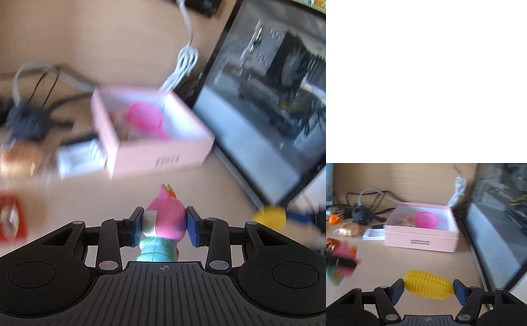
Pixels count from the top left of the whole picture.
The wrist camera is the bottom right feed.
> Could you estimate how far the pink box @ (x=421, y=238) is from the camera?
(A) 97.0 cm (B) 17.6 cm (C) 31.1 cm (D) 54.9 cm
C
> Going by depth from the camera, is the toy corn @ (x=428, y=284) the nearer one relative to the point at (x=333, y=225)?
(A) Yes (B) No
A
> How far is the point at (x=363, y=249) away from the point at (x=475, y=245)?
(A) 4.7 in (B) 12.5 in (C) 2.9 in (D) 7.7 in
B
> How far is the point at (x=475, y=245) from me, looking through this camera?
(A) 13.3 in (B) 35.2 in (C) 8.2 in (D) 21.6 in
A
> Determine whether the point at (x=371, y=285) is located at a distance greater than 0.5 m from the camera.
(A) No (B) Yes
A
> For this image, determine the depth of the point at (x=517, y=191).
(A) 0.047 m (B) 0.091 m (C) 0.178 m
C
